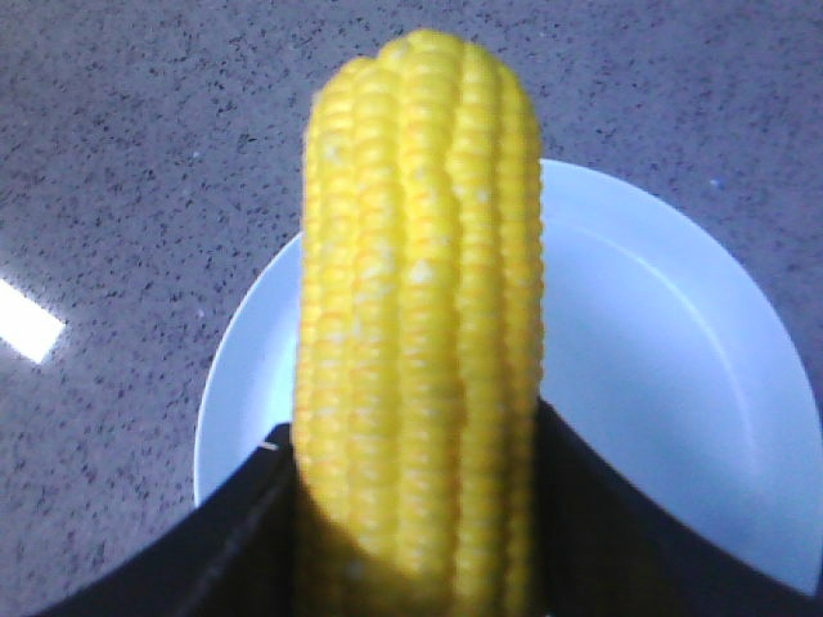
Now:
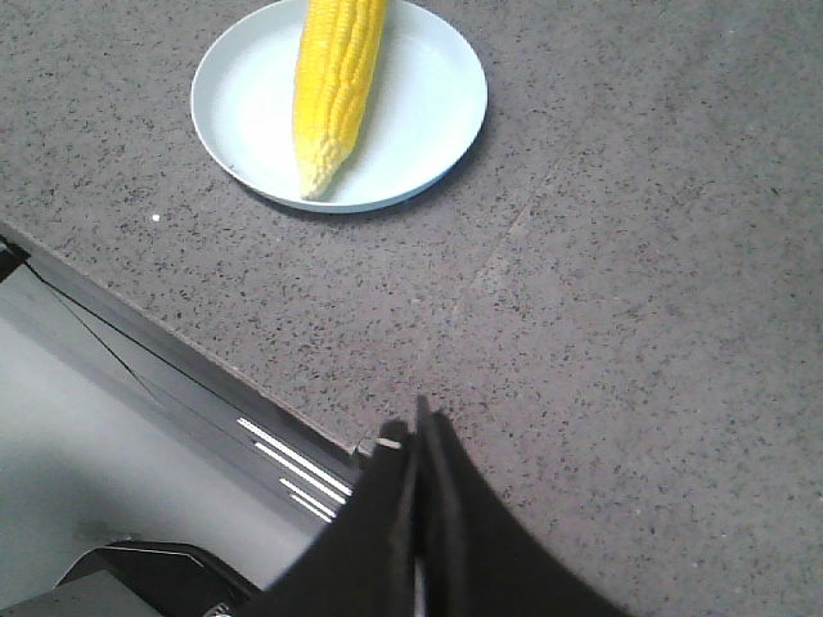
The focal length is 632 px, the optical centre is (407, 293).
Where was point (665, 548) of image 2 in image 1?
out of view
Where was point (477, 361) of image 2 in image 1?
out of view
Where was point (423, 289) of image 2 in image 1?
out of view
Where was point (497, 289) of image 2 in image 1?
out of view
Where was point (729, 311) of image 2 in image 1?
out of view
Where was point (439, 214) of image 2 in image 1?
out of view
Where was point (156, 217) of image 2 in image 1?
out of view
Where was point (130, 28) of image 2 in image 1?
[102, 264]
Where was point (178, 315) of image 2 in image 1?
out of view
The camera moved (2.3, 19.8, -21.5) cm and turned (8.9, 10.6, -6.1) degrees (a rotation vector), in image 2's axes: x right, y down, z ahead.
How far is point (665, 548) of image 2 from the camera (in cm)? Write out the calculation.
In image 1: out of view, so can't triangulate
Depth by eye: about 29.1 cm
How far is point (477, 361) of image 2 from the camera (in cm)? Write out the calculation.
In image 1: out of view, so can't triangulate
Depth by eye: about 33.3 cm
